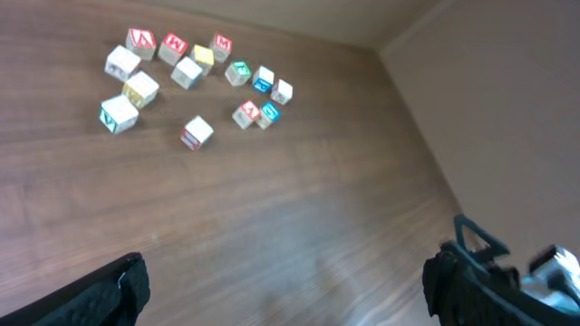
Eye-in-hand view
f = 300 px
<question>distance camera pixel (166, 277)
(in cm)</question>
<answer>Around 33.4 cm.</answer>
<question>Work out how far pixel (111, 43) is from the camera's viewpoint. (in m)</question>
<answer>The camera is 0.420 m from pixel (111, 43).</answer>
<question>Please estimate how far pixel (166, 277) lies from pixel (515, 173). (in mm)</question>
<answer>Roughly 884 mm in a straight line.</answer>
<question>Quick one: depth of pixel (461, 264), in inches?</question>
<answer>It's about 3.2 in away.</answer>
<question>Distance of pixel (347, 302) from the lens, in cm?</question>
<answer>That's 47.3 cm.</answer>
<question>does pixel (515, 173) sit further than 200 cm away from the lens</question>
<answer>no</answer>
